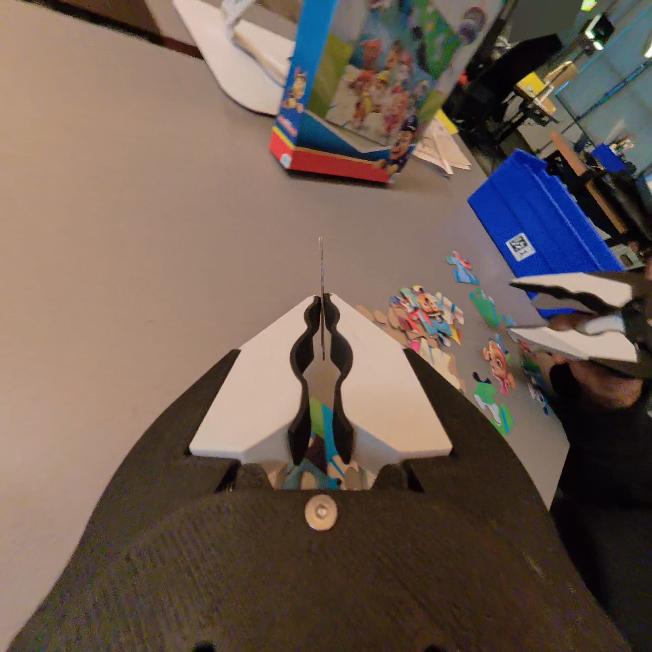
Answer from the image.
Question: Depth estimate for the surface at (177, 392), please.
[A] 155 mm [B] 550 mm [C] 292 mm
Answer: [A]

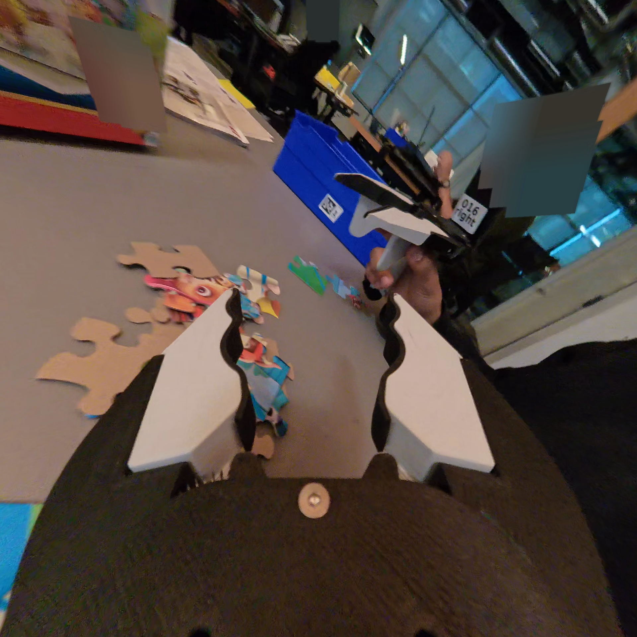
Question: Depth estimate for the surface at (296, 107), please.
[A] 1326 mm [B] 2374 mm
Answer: [B]

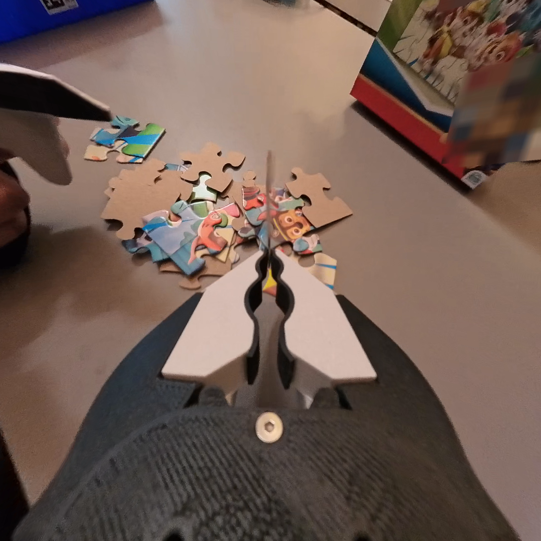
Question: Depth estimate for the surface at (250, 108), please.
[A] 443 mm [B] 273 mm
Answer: [B]

